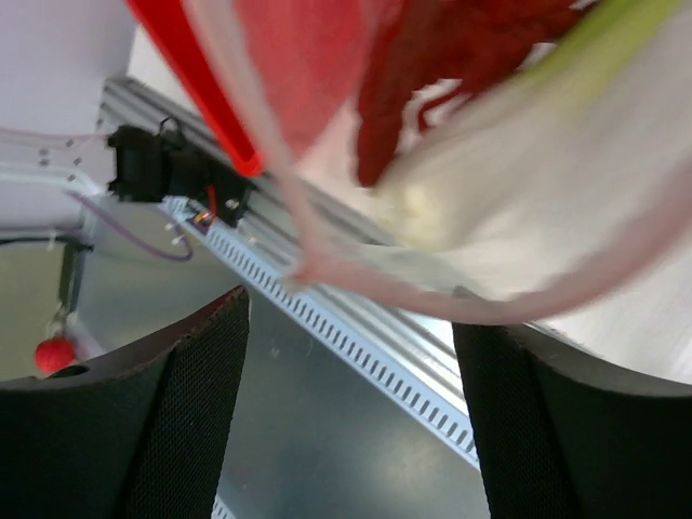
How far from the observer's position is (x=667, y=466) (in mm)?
53

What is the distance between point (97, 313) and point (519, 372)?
889 mm

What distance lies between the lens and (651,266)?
321 mm

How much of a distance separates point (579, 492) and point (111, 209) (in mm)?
837

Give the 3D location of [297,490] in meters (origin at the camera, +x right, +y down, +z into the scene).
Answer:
(-0.056, 0.314, 0.540)

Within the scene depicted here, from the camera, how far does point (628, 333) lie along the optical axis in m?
0.332

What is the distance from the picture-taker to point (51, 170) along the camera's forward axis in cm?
41.3

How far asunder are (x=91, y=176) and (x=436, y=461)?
468 mm

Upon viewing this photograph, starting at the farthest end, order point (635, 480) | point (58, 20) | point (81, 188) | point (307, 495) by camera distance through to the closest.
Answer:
point (58, 20), point (307, 495), point (81, 188), point (635, 480)

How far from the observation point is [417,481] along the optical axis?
442 millimetres

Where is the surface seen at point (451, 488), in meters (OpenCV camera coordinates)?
(0.113, 0.244, 0.421)

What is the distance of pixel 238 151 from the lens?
1.525ft

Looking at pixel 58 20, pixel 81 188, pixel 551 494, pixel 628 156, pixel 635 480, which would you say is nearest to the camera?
pixel 635 480

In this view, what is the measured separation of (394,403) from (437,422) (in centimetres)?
5.1

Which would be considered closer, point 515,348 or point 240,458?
point 515,348

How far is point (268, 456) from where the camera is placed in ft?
1.861

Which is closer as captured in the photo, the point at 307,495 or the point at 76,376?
the point at 76,376

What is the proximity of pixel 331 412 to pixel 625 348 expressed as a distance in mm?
319

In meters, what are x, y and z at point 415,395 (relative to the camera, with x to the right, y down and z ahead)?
(0.078, 0.153, 0.439)

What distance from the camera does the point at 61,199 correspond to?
78.6 cm

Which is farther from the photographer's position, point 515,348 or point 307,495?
point 307,495

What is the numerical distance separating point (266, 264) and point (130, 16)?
20.44 inches

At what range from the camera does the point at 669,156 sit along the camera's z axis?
303 millimetres
